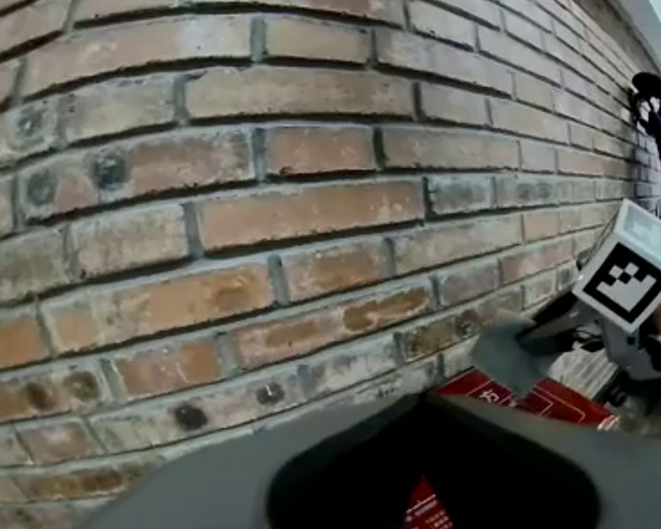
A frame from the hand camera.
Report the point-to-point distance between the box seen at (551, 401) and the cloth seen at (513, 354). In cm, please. 8.2
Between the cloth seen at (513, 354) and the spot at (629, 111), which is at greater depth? spot at (629, 111)
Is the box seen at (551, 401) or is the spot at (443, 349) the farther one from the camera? spot at (443, 349)
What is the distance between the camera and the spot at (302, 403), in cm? 29.4
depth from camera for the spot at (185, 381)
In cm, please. 25.8
